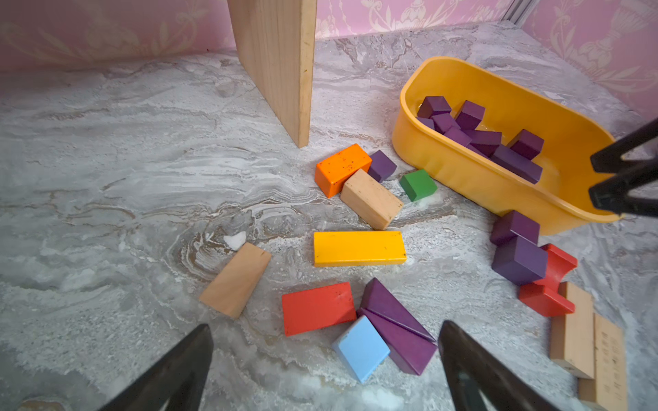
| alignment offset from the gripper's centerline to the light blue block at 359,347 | 24 mm to the right, 79 mm down |
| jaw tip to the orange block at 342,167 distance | 179 mm |
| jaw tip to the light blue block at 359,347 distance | 94 mm |
